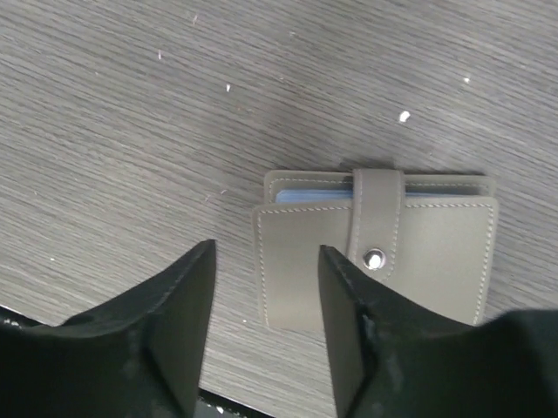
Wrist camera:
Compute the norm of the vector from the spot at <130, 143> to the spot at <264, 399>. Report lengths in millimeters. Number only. 168
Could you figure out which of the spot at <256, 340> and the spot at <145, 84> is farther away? spot at <256, 340>
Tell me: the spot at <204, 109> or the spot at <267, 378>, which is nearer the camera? spot at <204, 109>
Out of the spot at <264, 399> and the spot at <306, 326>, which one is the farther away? spot at <264, 399>
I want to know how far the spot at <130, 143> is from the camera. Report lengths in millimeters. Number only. 185
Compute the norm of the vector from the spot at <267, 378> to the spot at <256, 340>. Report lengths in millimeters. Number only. 28
